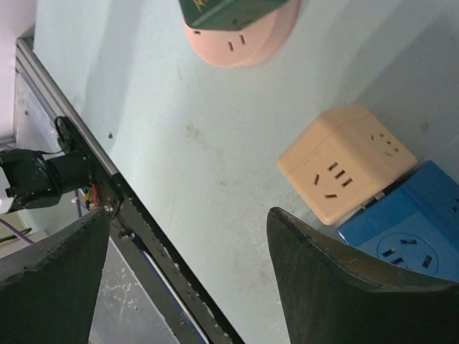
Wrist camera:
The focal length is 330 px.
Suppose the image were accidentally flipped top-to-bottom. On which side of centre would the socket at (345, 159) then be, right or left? Right.
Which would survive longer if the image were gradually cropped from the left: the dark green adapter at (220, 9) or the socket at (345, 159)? The socket.
